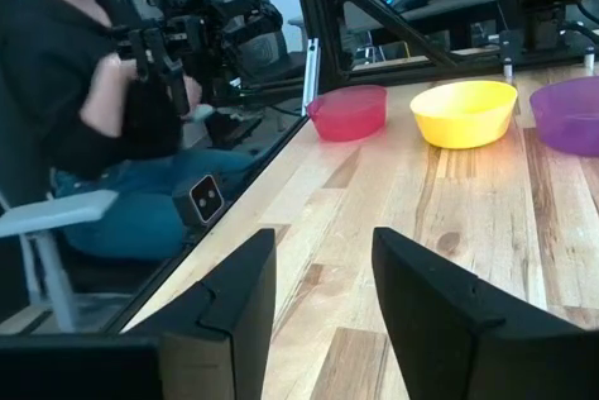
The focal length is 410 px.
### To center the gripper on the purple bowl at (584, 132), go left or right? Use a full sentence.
Relative to my fingers, the purple bowl at (584, 132) is on my right.

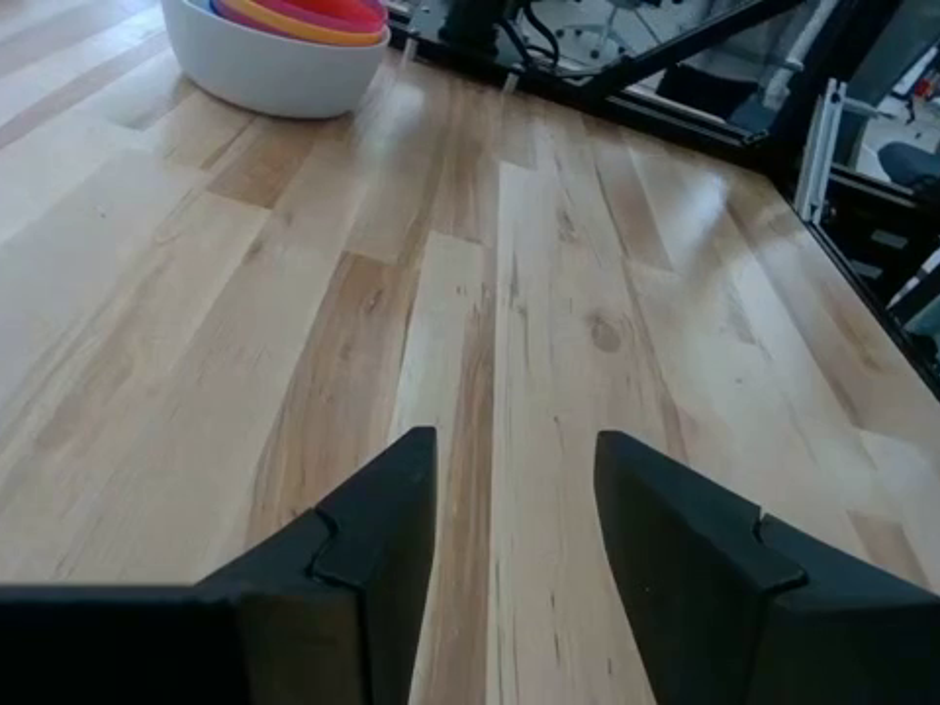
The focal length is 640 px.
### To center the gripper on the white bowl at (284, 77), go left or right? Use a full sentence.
Relative to my fingers, the white bowl at (284, 77) is on my left.

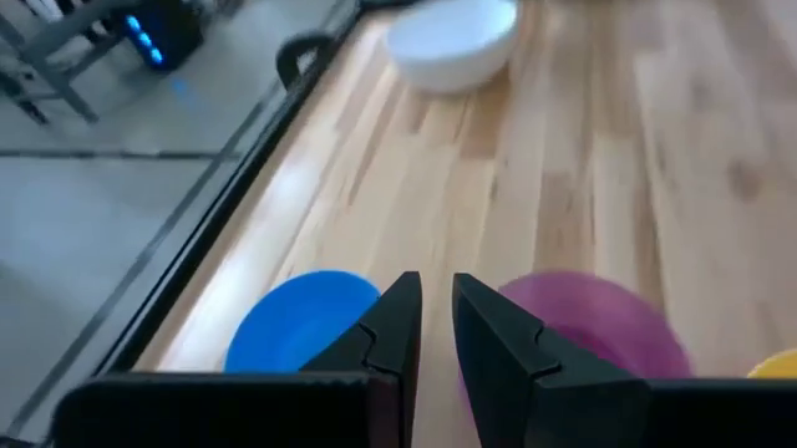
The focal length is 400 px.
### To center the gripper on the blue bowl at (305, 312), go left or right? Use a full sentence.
Relative to my fingers, the blue bowl at (305, 312) is on my left.

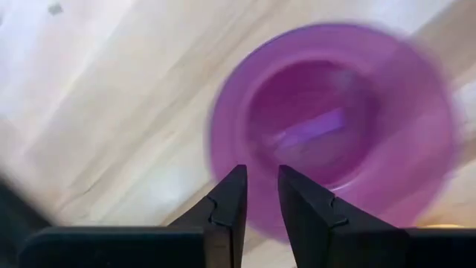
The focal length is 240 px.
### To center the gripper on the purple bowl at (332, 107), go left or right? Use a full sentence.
Relative to my fingers, the purple bowl at (332, 107) is on my right.

